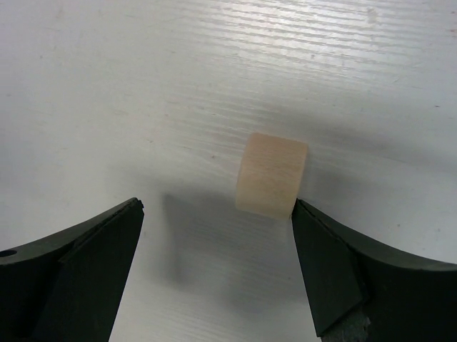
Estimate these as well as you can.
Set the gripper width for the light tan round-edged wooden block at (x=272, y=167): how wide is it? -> About 2.9 centimeters
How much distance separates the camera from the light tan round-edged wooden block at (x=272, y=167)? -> About 13.1 centimeters
